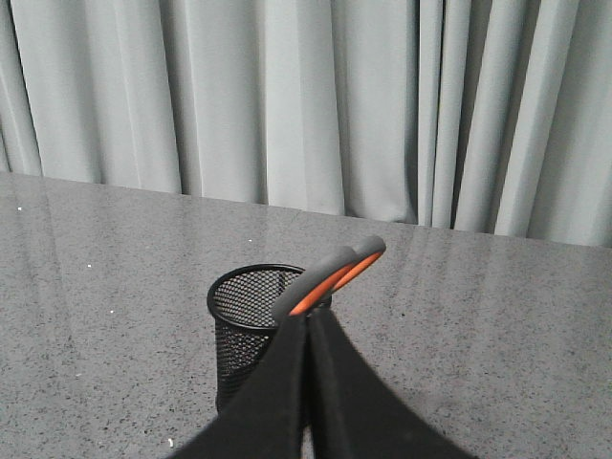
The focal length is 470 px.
the depth at point <341, 144>?
74.5 cm.
Could you check which is nearer to the camera, point <479, 419> or point <511, 343>?
Point <479, 419>.
how far between point <491, 248> and point <532, 113>
19.5 cm.
how far away is point <479, 419> from point <341, 144>
47.4 cm.
